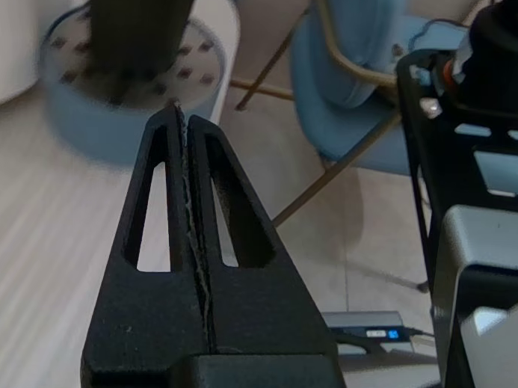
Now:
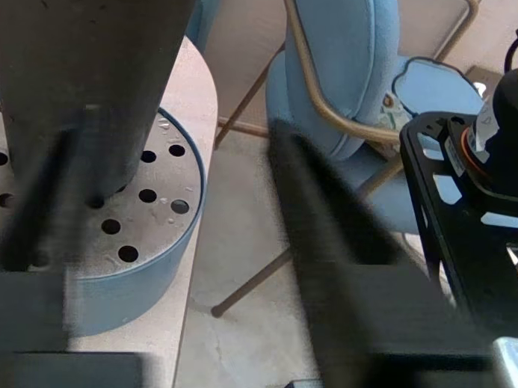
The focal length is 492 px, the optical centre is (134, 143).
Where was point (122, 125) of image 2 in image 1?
[170, 12]
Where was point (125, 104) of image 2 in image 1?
out of view
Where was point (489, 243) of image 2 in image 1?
[458, 143]
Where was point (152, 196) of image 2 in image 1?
[187, 74]
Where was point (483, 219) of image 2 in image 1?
[457, 129]
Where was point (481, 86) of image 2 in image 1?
hidden
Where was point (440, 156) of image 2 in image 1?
[428, 82]
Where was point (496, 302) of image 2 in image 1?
[456, 183]
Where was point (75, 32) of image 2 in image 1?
out of view
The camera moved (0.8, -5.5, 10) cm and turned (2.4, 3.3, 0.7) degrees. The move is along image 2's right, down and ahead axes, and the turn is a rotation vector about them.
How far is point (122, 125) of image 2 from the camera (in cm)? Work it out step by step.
Same point in image 1: (170, 12)
Lens distortion: small
Corrected for the turn = (170, 12) rotated by (-2.4, -3.3, -0.7) degrees = (140, 34)
Parallax in y = 34 - 125 = -91 px
Pixels from centre = 34 - 143 = -109 px
Depth = (focal length × move down - pixels from centre × move ahead) / parallax = (492 × (-5.5) - (-109) × 10) / (-91) = (-2706 - (-1090)) / (-91) = -1616 / (-91) = 17.8 cm
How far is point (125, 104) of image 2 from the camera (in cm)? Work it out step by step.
Same point in image 1: out of view, so can't triangulate
Estimated depth ≈ 17.0 cm
